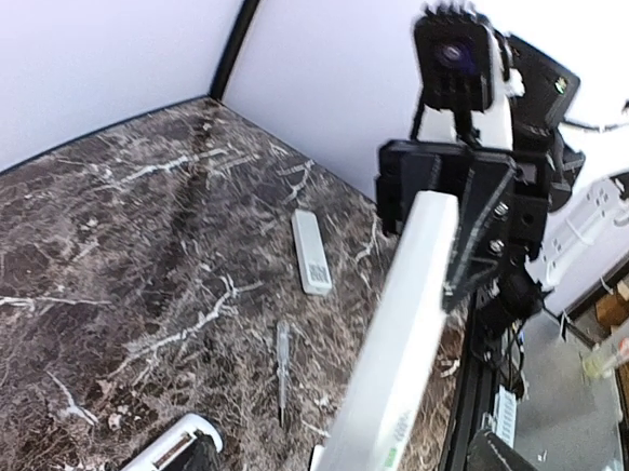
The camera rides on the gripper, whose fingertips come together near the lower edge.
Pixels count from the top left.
Compared with the jaws, is the white rectangular plastic remote control at pixel [316, 277] on the left or the right? Answer in a sentence.
Aligning the TCP with the white rectangular plastic remote control at pixel [316, 277] requires a shift to the left.
how much further does the gripper need to advance to be level with the white rectangular plastic remote control at pixel [316, 277]
I need it in millimetres. Answer in a sentence.
The forward distance from the fingertips along the tool axis to the white rectangular plastic remote control at pixel [316, 277] is 382 millimetres.
